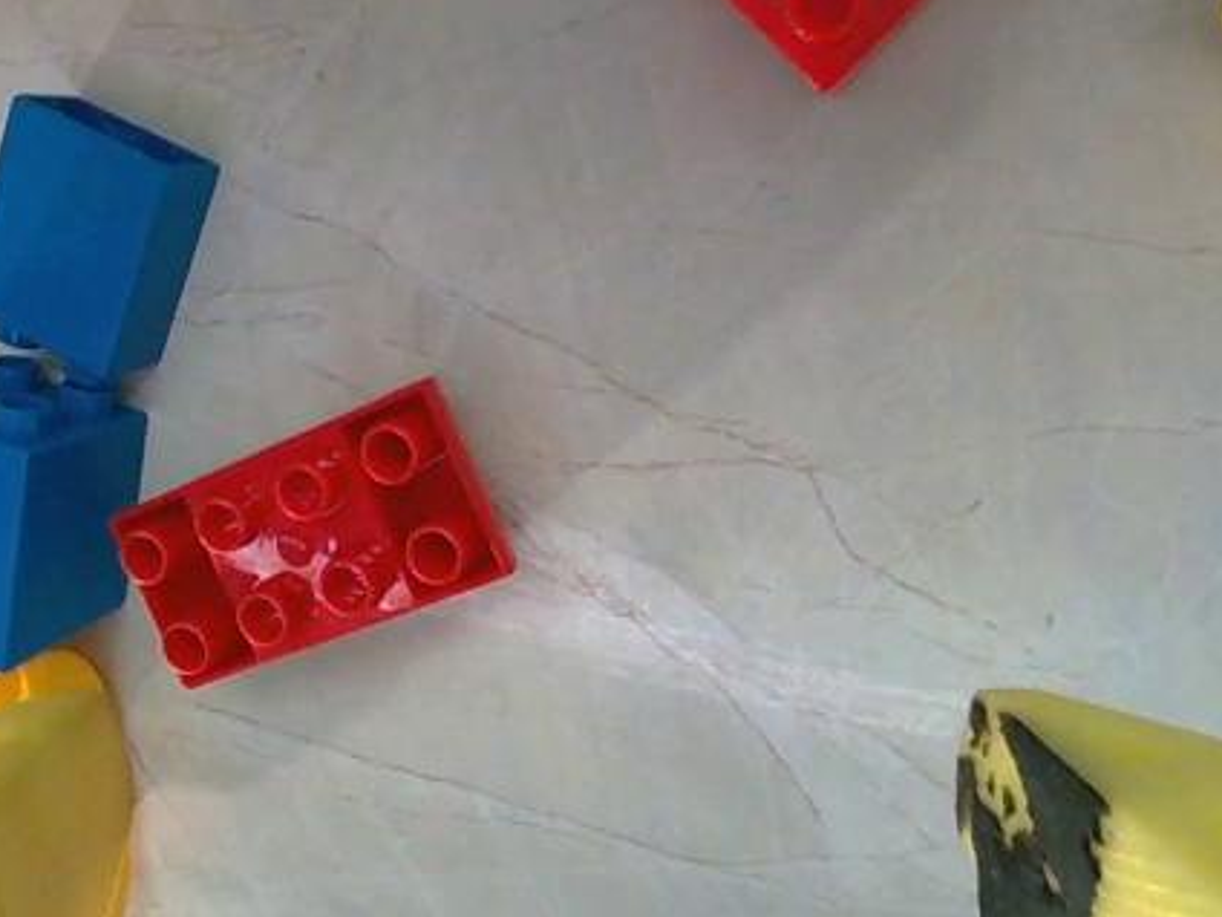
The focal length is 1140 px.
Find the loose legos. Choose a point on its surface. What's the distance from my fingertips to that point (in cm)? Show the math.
Where the fingertips would meet: at (540, 751), depth ~ 9.3 cm
Loose legos: at (315, 532), depth ~ 17.4 cm
Forward = object depth - fingertip depth = 17.4 - 9.3 = 8.1 cm
Right of the fingertips ~ -3.3 cm
Down from the fingertips ~ -0.3 cm
Straight-line distance = sqrt(forward**2 + right**2 + down**2) = sqrt(8.1**2 + (-3.3)**2 + (-0.3)**2) = 8.8 cm
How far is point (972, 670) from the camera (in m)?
0.166
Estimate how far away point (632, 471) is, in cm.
17.8
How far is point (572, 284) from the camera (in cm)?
17.6
